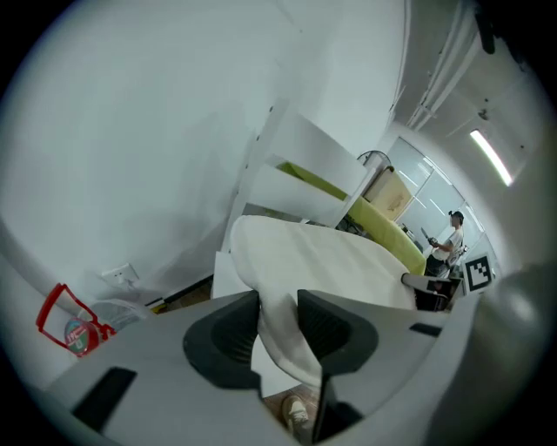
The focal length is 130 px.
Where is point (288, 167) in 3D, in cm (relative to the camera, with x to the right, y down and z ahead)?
(4.3, -22.6, 50.5)

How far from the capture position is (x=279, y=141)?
25.7cm

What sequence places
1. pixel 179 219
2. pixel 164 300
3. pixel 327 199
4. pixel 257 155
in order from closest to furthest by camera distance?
pixel 257 155
pixel 179 219
pixel 327 199
pixel 164 300

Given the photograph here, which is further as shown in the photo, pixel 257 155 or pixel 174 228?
pixel 174 228

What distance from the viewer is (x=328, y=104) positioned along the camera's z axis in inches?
16.49

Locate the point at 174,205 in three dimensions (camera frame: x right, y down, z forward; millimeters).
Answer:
(-264, -47, 284)

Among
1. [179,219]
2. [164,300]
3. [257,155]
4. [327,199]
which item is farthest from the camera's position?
[164,300]

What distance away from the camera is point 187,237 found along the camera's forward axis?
0.389m

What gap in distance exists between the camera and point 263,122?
0.307m

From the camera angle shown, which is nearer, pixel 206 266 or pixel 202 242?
pixel 202 242

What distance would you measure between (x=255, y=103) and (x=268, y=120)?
0.325 ft

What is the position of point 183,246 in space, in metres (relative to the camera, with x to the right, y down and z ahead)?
(-0.329, 0.078, 0.396)

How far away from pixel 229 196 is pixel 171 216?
0.189m

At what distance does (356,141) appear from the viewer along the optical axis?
105.5 centimetres

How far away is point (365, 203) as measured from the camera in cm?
41.2

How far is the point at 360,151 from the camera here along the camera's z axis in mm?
1481

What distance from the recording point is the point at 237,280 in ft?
1.121

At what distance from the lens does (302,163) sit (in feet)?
1.004

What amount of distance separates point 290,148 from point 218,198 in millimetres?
260

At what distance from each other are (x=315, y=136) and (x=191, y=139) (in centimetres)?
27.4

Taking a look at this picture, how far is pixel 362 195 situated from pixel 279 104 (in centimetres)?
45.2

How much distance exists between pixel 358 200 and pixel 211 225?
1.757 feet

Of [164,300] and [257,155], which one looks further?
[164,300]
